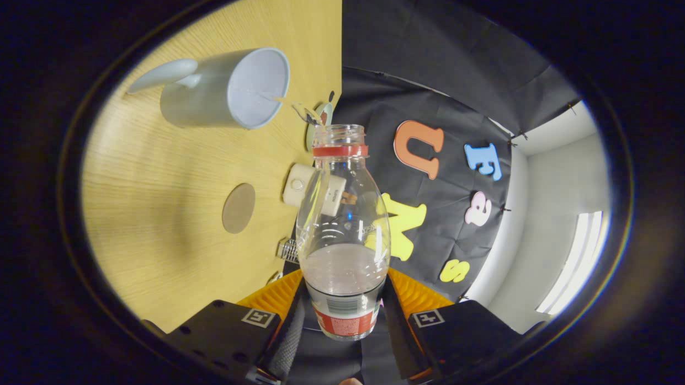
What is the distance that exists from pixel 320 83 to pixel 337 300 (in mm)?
631

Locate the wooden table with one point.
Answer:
[168,215]

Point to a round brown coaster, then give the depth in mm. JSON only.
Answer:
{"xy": [239, 208], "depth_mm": 285}

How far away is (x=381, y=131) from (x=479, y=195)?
0.788m

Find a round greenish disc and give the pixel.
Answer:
(310, 138)

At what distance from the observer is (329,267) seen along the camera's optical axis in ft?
0.314

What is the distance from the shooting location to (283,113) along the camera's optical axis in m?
0.354

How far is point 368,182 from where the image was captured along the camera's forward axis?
0.102m

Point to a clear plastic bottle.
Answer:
(342, 215)

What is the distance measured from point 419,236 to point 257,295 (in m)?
0.937

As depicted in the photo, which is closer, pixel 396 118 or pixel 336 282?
pixel 336 282

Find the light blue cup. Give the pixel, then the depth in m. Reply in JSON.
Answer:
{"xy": [229, 89], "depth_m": 0.066}

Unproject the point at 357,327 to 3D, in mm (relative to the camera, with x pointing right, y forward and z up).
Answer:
(12, 105, -124)

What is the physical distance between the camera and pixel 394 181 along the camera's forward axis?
2.826ft

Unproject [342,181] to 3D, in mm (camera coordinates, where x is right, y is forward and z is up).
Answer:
(0, 95, 7)

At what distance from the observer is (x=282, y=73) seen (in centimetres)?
10.6

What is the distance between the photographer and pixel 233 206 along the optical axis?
0.265 meters

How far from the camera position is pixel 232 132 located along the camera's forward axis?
219mm

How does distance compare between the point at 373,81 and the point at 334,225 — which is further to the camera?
the point at 373,81

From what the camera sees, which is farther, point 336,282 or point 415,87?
point 415,87

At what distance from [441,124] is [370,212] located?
1.109 m

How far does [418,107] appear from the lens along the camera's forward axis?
0.884 metres
